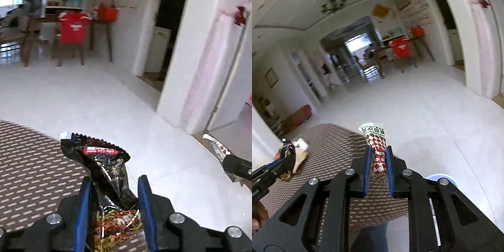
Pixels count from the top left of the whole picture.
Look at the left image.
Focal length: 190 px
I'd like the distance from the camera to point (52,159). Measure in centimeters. 28.6 centimeters
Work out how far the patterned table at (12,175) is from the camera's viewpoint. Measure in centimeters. 23.9 centimeters
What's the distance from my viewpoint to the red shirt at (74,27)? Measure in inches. 99.2 inches
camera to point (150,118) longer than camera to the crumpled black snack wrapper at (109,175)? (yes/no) Yes
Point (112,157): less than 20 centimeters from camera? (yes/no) Yes
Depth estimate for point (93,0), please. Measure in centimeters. 360.5 centimeters
